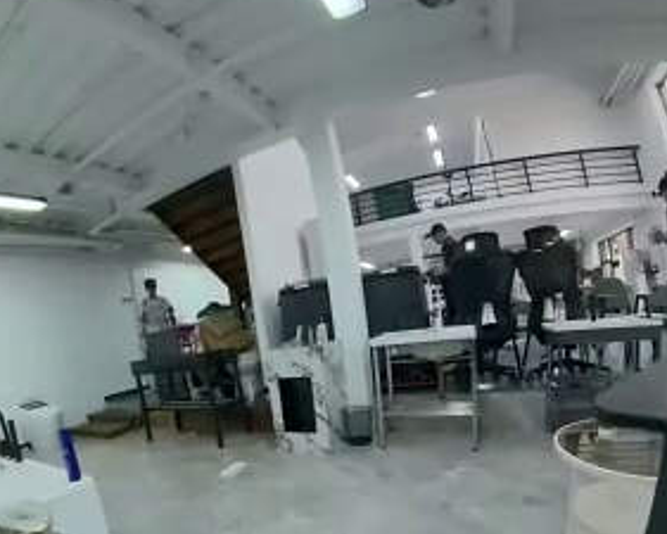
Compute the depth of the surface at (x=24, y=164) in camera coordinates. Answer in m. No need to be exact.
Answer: The camera is 2.60 m from the surface at (x=24, y=164).
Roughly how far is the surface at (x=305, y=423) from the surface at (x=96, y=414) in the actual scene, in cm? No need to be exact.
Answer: About 351 cm apart.
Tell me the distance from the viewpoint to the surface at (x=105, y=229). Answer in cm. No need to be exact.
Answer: Estimated at 451 cm.
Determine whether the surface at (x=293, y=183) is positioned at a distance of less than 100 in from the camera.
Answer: No
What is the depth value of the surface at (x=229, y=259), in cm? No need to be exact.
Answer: I'd estimate 496 cm.
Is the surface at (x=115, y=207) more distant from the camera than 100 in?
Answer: Yes
